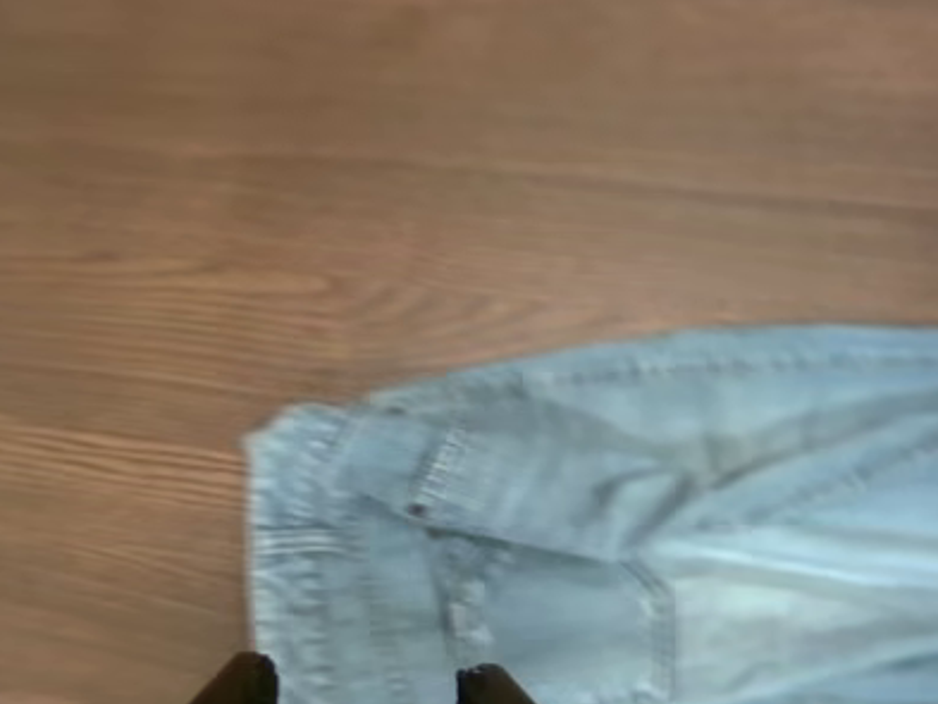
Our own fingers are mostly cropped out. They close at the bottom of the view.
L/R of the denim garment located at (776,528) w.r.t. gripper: right
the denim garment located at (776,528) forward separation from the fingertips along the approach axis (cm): 31.0
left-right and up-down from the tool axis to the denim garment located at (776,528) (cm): 23.7 to the right / 18.4 down
